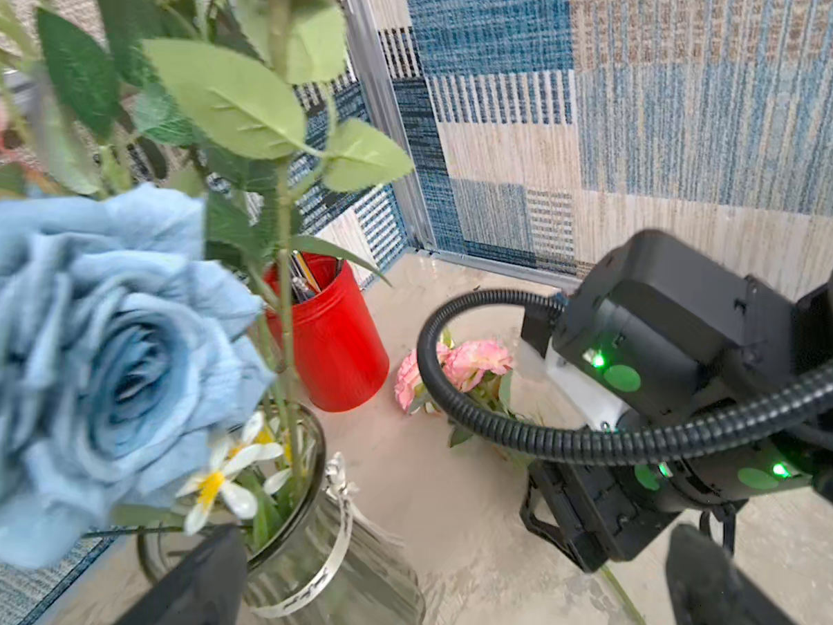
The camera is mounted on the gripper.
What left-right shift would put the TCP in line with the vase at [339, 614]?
2.7 inches to the left
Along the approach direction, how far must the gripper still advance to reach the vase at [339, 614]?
3.8 inches
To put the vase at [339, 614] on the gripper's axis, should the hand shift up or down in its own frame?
down
